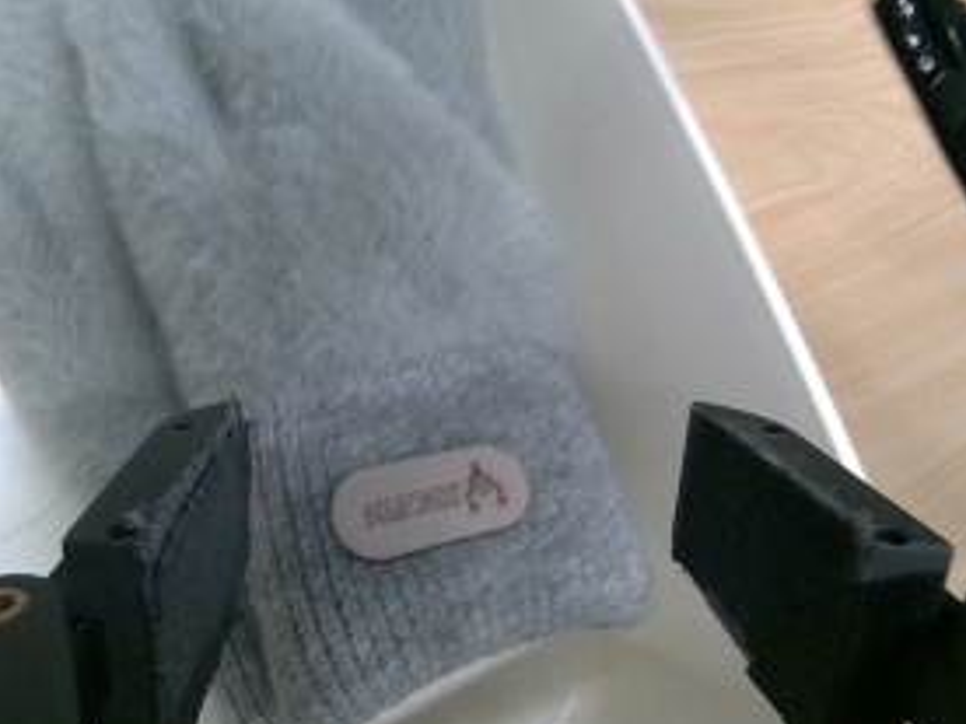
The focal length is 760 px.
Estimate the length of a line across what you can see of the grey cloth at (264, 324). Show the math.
Real size ≈ 12.1 cm
Edge pixels: (25, 404), (546, 231)
Apparent size = √((546 - 25)² + (404 - 231)²) = 549 px
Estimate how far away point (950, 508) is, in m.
0.289
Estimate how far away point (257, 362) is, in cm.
14.1
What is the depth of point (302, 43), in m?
0.162
